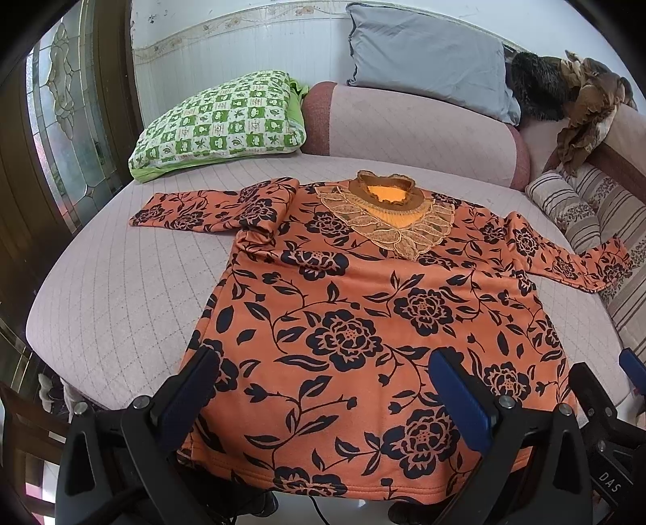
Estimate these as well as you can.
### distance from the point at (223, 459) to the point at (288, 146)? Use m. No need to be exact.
0.65 m

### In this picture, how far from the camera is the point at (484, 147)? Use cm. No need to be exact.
58 cm

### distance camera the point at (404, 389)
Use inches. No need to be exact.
8 in

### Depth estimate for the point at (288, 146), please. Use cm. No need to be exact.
58 cm

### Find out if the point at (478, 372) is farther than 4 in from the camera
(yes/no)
yes

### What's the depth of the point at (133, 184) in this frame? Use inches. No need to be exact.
22 in

